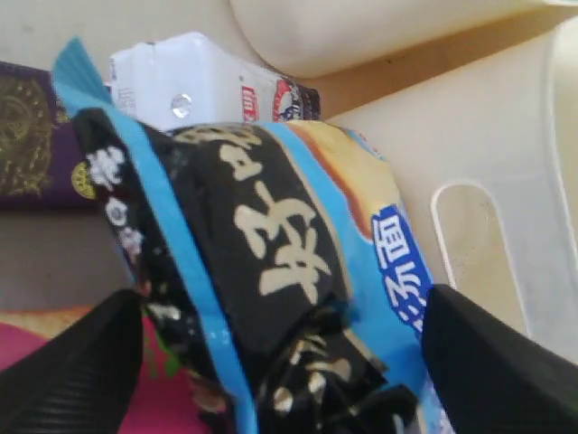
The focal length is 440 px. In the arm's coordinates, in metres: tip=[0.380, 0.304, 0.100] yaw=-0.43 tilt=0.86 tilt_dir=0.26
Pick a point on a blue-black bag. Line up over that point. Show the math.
Blue-black bag: at (271, 253)
Spot straight below the gripper: (285, 317)
Gap right in the image ~ -0.024 m
Gap up in the image ~ 0.016 m
Image right, in the arm's axes = (cos(yaw), sin(yaw)) = (cos(-0.43), sin(-0.43)) = (0.909, -0.417)
Image up, in the arm's axes = (-sin(yaw), cos(yaw)) = (0.417, 0.909)
Move = gap right * image right + gap up * image up = -0.024 * (0.909, -0.417) + 0.016 * (0.417, 0.909) = (-0.015, 0.025) m
New position = tip + move = (0.380, 0.304) + (-0.015, 0.025) = (0.365, 0.329) m
Length of the move = sqrt((-0.015)**2 + 0.025**2) = 0.029 m
Lined up before the move (within 0.02 m)? 0.029 >= 0.02, so no
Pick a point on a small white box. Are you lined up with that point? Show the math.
Small white box: at (181, 81)
Spot straight below the gripper: (285, 317)
Gap right in the image ~ -0.016 m
Gap up in the image ~ 0.073 m
Image right, in the arm's axes = (cos(yaw), sin(yaw)) = (cos(-0.43), sin(-0.43)) = (0.909, -0.417)
Image up, in the arm's axes = (-sin(yaw), cos(yaw)) = (0.417, 0.909)
Move = gap right * image right + gap up * image up = -0.016 * (0.909, -0.417) + 0.073 * (0.417, 0.909) = (0.016, 0.073) m
New position = tip + move = (0.380, 0.304) + (0.016, 0.073) = (0.396, 0.377) m
Length of the move = sqrt(0.016**2 + 0.073**2) = 0.075 m
Lined up (within 0.02 m)? 0.075 >= 0.02, so no
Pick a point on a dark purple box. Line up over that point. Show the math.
Dark purple box: at (27, 136)
Spot straight below the gripper: (285, 317)
Gap right in the image ~ -0.049 m
Gap up in the image ~ 0.056 m
Image right, in the arm's axes = (cos(yaw), sin(yaw)) = (cos(-0.43), sin(-0.43)) = (0.909, -0.417)
Image up, in the arm's axes = (-sin(yaw), cos(yaw)) = (0.417, 0.909)
Move = gap right * image right + gap up * image up = -0.049 * (0.909, -0.417) + 0.056 * (0.417, 0.909) = (-0.021, 0.071) m
New position = tip + move = (0.380, 0.304) + (-0.021, 0.071) = (0.359, 0.375) m
Length of the move = sqrt((-0.021)**2 + 0.071**2) = 0.074 m
Lined up before the move (within 0.02 m)? 0.074 >= 0.02, so no
